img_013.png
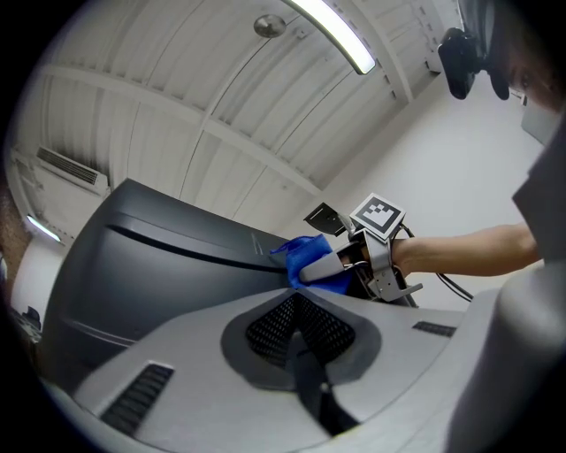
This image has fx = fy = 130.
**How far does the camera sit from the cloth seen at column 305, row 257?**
21.9 cm from the camera.

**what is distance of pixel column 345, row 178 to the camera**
141.3 cm or so.

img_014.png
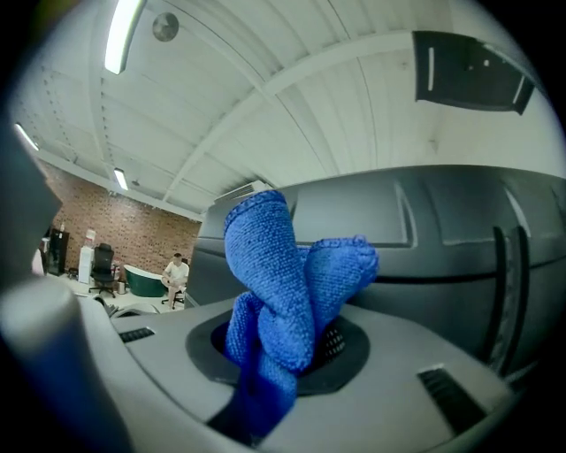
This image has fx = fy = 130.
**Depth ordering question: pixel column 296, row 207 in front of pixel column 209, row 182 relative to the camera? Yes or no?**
Yes.

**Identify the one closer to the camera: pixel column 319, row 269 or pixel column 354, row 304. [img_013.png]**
Pixel column 354, row 304 is closer.

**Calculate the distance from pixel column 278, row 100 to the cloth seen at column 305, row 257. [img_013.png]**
~139.6 cm

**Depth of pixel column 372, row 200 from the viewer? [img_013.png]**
The camera is 19.2 cm from pixel column 372, row 200.

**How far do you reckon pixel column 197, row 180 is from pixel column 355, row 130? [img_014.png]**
About 282.3 cm.

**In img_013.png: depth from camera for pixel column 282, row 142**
I'd say 127.0 cm.

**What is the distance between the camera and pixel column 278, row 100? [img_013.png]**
Around 95.1 cm.

